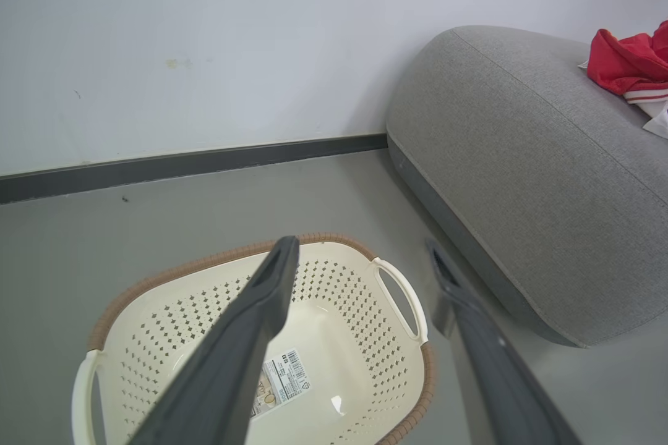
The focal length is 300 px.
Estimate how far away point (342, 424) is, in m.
0.375
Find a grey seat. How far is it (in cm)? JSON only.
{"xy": [546, 185], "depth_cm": 39.2}
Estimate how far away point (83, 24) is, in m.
0.317
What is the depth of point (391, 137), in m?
0.593
